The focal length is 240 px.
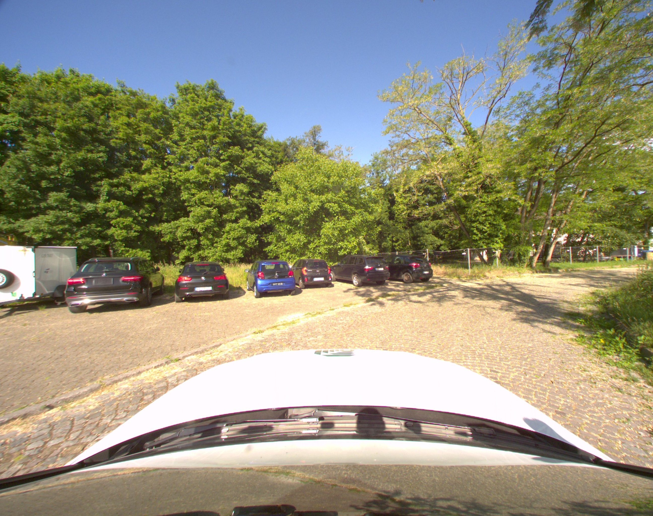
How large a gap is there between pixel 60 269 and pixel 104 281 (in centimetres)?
358

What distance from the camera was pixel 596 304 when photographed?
7.20 meters

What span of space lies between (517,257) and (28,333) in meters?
25.5

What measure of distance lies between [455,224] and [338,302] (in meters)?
36.2

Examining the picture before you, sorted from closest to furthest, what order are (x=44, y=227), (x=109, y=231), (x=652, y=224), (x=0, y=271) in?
(x=0, y=271) → (x=44, y=227) → (x=109, y=231) → (x=652, y=224)

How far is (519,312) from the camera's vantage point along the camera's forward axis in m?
6.55

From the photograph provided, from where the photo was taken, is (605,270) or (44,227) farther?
(605,270)

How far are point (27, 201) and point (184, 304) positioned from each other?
616 inches

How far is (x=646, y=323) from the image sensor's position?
167 inches

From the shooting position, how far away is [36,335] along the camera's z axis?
16.5 feet

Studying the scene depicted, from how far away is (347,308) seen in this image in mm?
7649

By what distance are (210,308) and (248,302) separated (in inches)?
50.3

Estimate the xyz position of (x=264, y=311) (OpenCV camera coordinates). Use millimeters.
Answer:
(-1977, 1601, 7249)

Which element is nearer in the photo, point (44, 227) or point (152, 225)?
point (44, 227)

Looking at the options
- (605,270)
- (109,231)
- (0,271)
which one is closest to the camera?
(0,271)

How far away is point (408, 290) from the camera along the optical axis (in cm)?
1128

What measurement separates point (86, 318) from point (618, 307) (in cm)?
1259

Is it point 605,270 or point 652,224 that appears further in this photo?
point 652,224

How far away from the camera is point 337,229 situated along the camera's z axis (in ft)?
62.2

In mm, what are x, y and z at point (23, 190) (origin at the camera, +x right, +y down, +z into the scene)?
(-18242, -3871, 14490)

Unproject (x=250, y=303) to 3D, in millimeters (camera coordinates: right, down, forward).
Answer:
(-2703, 1567, 8206)

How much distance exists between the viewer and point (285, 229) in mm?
20891

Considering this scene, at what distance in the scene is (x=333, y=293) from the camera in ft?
34.8
